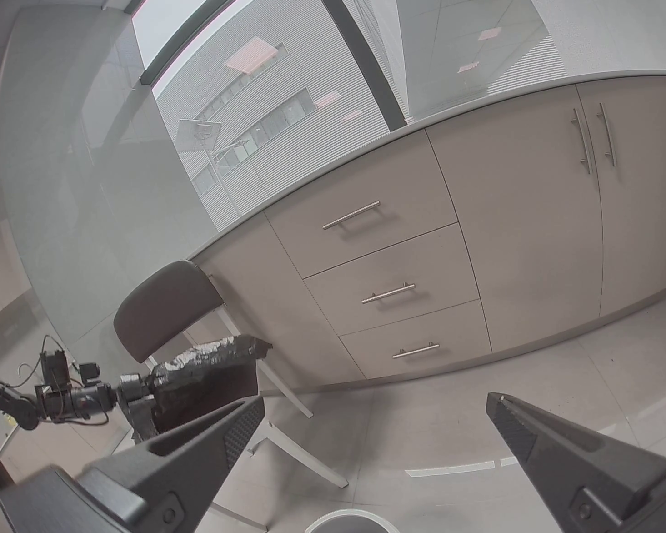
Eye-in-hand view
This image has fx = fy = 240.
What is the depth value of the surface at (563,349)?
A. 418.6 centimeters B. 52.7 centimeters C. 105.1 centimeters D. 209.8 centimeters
B
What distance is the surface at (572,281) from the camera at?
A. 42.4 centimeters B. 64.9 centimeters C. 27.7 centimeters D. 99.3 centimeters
A
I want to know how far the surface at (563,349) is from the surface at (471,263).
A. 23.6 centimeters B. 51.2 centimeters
B
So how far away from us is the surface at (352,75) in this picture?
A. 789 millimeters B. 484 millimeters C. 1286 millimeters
A
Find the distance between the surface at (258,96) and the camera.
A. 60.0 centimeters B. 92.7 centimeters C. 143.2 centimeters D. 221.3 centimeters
B
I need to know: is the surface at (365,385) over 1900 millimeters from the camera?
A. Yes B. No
B
